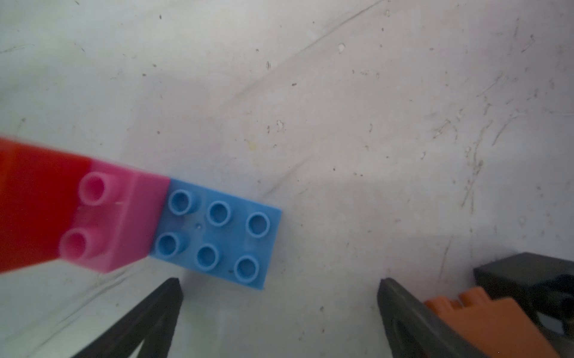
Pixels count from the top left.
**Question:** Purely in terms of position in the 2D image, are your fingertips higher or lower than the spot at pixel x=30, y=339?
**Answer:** higher

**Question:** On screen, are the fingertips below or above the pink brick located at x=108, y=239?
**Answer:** below

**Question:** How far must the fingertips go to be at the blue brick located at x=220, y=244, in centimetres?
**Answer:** about 3.8 centimetres

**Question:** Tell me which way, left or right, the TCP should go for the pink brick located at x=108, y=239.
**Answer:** left

